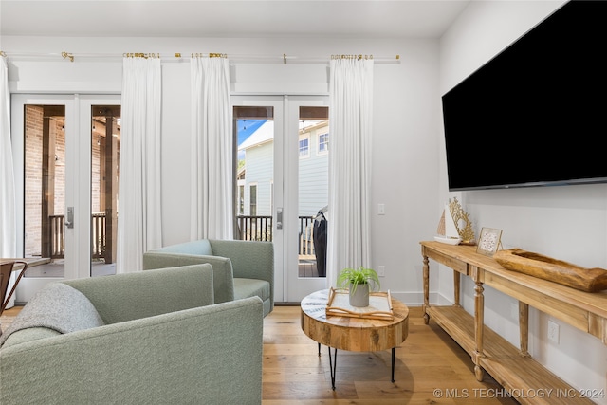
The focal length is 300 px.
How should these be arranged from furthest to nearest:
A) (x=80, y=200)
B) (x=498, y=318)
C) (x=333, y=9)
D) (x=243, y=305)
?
(x=80, y=200) → (x=333, y=9) → (x=498, y=318) → (x=243, y=305)

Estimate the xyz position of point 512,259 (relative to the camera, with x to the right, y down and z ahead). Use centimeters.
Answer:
(119, 32, 172)

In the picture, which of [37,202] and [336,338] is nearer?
[336,338]

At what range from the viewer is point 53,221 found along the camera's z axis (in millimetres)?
3424

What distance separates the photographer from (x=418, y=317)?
3.09 metres

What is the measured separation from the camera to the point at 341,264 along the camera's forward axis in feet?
10.7

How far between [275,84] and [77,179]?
2.47 metres

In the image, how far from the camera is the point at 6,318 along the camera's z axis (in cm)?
298

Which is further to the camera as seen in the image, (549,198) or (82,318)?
(549,198)

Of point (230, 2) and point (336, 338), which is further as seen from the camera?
point (230, 2)

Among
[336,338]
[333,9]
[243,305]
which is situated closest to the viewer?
[243,305]

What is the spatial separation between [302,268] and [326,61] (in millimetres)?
2363

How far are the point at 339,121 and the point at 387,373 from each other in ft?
7.79

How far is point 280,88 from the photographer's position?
11.0 ft

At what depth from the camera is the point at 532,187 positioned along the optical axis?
1.96 meters

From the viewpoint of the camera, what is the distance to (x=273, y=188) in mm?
3434

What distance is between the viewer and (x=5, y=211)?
126 inches

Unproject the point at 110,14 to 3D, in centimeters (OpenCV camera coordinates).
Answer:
(-192, -187, 300)

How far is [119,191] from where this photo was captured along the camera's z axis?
3.25 m

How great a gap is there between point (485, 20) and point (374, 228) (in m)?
2.16

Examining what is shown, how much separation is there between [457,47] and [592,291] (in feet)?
8.57

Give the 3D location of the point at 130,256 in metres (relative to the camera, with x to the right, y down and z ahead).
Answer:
(-1.85, 0.58, 3.23)

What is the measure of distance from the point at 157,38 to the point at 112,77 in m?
0.67
